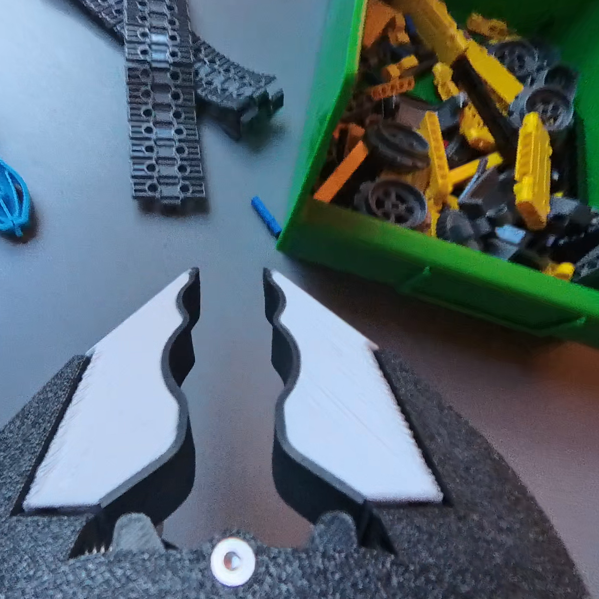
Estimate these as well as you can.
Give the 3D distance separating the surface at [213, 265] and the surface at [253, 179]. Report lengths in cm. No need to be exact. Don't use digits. Six centimetres.
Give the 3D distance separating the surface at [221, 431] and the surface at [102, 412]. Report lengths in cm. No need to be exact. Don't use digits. Ten centimetres.
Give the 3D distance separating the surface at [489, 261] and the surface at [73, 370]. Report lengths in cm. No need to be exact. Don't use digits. Seventeen centimetres.
